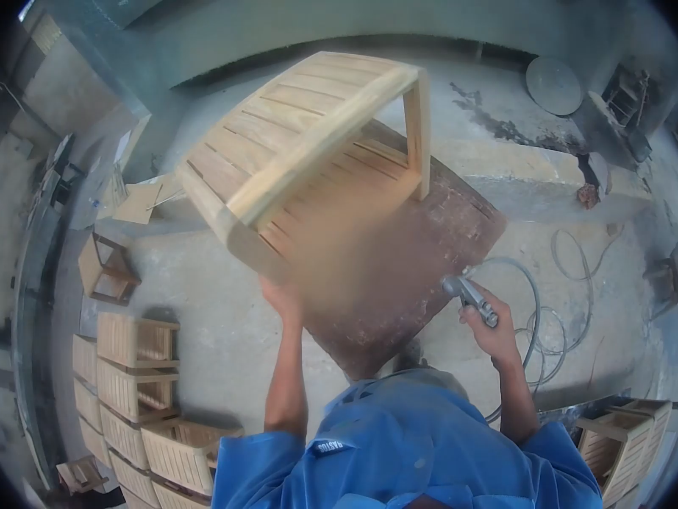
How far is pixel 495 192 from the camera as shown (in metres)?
1.104

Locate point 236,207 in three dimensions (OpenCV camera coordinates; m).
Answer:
(-0.137, -0.063, 0.329)

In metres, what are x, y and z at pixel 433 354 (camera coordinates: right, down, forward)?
(0.504, 0.532, 1.259)

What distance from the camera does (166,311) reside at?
63.17 inches

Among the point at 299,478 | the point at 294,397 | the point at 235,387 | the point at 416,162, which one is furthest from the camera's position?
the point at 235,387

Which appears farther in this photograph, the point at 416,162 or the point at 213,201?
the point at 416,162

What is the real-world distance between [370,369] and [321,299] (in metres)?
0.256

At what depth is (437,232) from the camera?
78.4 cm

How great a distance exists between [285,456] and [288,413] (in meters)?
0.114

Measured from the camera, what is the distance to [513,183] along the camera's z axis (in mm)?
1025

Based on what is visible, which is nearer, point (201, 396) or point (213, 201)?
point (213, 201)

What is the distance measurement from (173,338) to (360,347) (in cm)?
148.5

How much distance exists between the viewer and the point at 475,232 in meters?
0.776

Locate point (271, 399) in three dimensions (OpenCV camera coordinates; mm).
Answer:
(-117, 249, 388)

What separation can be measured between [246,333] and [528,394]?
145.5 cm

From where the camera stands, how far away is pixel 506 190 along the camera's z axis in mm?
1080

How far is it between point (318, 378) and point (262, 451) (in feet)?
3.757

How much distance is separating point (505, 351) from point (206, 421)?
186.5cm

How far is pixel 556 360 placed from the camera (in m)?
1.045

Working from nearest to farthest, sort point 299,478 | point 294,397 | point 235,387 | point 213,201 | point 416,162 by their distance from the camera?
1. point 299,478
2. point 213,201
3. point 294,397
4. point 416,162
5. point 235,387

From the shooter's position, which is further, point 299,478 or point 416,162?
point 416,162

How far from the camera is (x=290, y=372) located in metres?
0.424

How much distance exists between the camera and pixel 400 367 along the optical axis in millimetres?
1220
